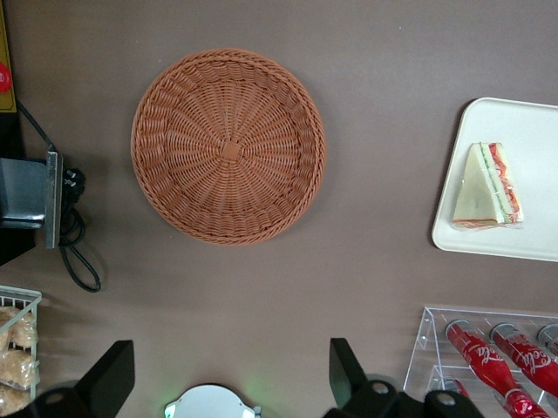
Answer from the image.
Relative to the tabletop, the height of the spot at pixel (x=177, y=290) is 0.0 cm.
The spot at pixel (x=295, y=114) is 2.6 cm above the tabletop.
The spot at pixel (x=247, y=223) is 3.0 cm above the tabletop.
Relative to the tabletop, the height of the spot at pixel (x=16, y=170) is 7.1 cm.
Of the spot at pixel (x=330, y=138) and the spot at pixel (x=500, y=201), the spot at pixel (x=500, y=201) is higher.
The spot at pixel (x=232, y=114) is 2.1 cm above the tabletop.
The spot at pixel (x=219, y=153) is 1.8 cm above the tabletop.
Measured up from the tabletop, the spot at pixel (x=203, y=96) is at 1.6 cm.
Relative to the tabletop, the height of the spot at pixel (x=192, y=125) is 1.7 cm.
